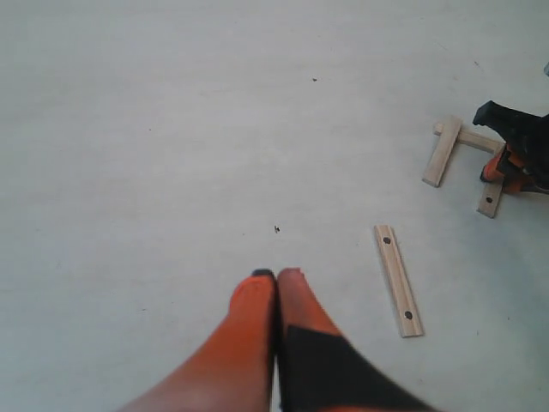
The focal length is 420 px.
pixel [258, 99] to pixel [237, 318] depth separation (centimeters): 43.9
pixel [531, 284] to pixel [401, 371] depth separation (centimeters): 6.9
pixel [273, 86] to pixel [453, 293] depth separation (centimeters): 13.3
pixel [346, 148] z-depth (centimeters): 50.2
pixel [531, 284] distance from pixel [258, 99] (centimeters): 36.1
